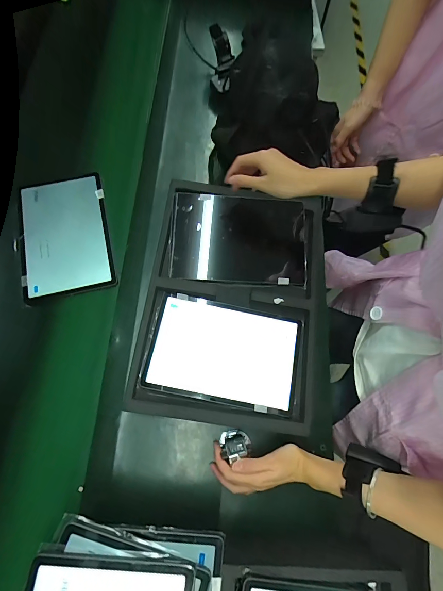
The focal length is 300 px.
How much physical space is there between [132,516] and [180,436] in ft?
0.42

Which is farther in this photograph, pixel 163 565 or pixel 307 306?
pixel 307 306

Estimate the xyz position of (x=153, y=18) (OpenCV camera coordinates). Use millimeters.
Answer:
(-203, -822, 883)

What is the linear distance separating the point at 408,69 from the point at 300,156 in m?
0.23

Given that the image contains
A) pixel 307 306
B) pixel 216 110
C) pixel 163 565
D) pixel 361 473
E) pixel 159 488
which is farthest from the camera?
pixel 216 110

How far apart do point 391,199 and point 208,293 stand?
311 mm

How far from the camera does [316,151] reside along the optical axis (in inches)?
27.00

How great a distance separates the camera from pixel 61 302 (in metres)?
0.57

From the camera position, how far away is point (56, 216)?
0.62 metres

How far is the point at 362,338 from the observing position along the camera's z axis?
1.520ft

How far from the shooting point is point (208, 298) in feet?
1.74

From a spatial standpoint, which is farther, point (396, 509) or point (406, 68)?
point (406, 68)

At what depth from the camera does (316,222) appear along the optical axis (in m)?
0.58

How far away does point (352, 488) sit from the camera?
37.4 cm

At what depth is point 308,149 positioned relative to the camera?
2.208ft

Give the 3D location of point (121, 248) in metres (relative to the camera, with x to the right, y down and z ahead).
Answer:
(-0.193, -0.091, 0.577)

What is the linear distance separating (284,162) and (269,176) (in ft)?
0.09

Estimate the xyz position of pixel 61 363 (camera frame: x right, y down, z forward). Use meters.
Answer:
(-0.315, 0.133, 0.583)

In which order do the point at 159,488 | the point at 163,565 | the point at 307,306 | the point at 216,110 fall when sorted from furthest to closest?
the point at 216,110 → the point at 307,306 → the point at 159,488 → the point at 163,565

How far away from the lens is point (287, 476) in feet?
1.37

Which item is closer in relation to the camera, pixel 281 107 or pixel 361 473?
pixel 361 473

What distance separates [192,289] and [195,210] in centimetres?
16.1

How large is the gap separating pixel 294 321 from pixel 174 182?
1.160 ft
